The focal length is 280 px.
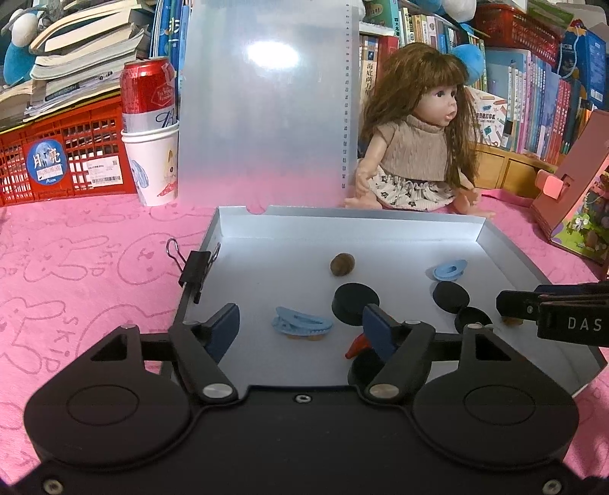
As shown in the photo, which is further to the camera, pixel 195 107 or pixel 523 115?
pixel 523 115

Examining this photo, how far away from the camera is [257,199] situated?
337 mm

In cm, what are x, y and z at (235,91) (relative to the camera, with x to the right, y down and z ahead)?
(-8.1, -17.9, 30.3)

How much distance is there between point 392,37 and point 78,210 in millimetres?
503

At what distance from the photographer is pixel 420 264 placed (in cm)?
25.1

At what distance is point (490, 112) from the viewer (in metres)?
0.39

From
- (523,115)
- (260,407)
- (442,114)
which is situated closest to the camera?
(260,407)

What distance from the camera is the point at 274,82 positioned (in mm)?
305

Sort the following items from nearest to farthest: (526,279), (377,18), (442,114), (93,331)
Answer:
(93,331) → (526,279) → (442,114) → (377,18)

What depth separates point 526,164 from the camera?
428mm

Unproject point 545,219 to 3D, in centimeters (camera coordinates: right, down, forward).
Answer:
(39.0, -3.2, 33.2)

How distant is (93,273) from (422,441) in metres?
0.27

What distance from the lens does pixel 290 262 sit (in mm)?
238

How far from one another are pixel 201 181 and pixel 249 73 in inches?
5.72

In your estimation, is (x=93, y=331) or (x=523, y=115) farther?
(x=523, y=115)

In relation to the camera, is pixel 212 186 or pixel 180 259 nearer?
pixel 180 259

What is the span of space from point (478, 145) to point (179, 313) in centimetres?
50.7

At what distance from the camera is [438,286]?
0.22 meters

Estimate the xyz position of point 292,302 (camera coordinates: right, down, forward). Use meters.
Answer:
(-0.007, 0.045, 0.201)

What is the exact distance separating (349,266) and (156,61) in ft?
0.95

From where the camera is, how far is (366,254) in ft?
0.84

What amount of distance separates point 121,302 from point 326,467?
0.21 meters

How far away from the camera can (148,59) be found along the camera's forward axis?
231 millimetres
